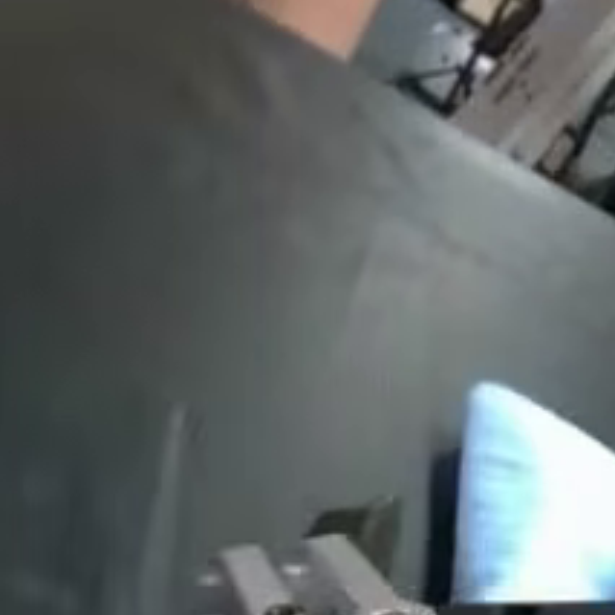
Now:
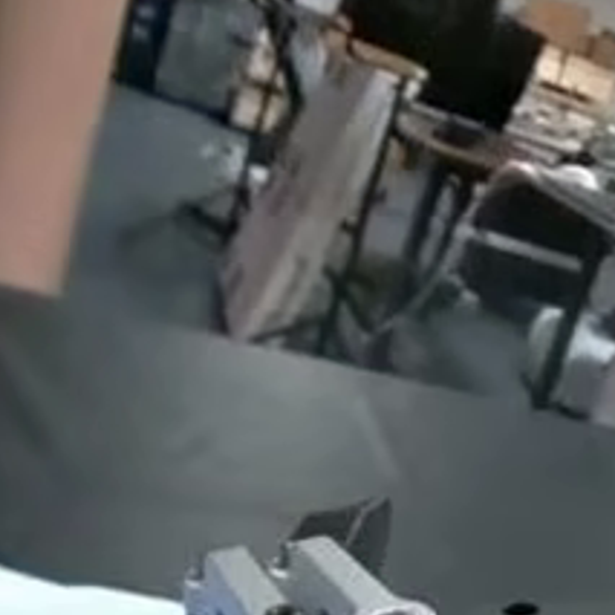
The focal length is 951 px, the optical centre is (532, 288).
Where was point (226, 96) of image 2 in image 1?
out of view
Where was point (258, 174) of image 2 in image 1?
[484, 63]
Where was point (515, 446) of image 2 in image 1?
out of view
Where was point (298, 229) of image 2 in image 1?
[520, 122]
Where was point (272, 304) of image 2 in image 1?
hidden
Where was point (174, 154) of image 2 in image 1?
[407, 23]
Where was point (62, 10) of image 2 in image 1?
out of view
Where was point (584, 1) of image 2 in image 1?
out of view
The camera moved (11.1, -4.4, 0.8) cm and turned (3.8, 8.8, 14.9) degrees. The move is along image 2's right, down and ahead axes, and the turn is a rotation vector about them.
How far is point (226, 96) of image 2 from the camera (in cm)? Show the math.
Match in image 1: out of view, so can't triangulate
Depth by eye ≈ 560.9 cm
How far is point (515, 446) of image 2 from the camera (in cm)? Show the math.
Match in image 1: out of view, so can't triangulate
Depth by eye ≈ 58.4 cm
